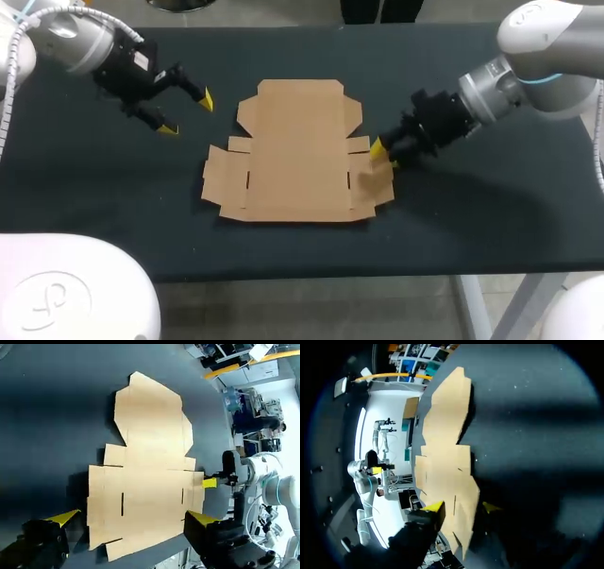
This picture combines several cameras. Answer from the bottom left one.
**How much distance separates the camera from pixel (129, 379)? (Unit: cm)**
approx. 29.4 cm

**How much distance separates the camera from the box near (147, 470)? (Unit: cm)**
approx. 30.6 cm

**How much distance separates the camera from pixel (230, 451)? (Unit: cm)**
approx. 42.1 cm

